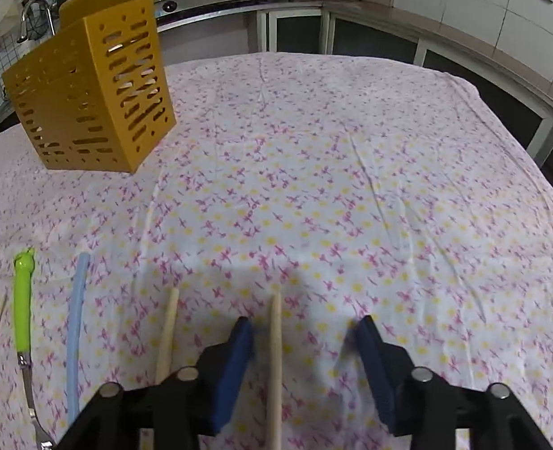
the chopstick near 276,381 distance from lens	10.4 centimetres
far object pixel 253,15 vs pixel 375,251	pixel 253,15
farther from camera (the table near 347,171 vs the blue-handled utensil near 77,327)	the table
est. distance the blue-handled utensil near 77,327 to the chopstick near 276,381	11.7 centimetres
